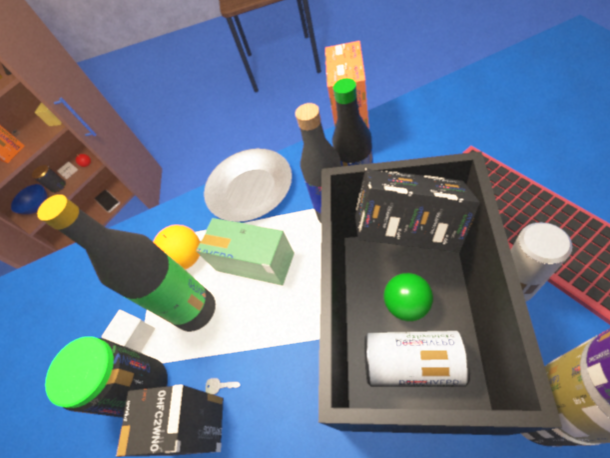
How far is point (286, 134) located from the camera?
1.88 m

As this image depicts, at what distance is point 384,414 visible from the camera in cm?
31.8

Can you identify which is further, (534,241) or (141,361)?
(141,361)

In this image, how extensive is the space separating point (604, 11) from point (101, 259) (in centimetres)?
257.4

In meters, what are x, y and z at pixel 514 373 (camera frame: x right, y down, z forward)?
(0.207, 0.142, 0.353)

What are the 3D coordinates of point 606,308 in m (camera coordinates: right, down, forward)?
(0.392, 0.103, 0.464)

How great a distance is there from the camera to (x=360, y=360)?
505 mm

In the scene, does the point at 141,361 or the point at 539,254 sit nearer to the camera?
the point at 539,254

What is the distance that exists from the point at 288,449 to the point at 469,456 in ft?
0.73

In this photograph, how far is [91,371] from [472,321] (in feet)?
1.63

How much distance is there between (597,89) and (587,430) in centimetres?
65.2

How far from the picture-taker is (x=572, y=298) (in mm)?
489

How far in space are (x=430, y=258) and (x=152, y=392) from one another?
42.6 cm

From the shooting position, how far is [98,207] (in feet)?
6.10

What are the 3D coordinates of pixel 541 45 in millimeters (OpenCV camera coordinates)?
(500, -388, 760)

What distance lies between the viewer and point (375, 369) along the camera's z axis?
1.437ft

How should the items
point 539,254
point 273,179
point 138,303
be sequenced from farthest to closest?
point 273,179, point 138,303, point 539,254

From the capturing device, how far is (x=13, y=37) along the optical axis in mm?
1131

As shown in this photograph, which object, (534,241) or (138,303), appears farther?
(138,303)

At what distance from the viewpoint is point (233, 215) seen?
2.213ft

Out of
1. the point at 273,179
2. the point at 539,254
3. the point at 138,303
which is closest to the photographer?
the point at 539,254

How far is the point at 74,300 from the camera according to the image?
0.67 m

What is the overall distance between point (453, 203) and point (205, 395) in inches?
15.49
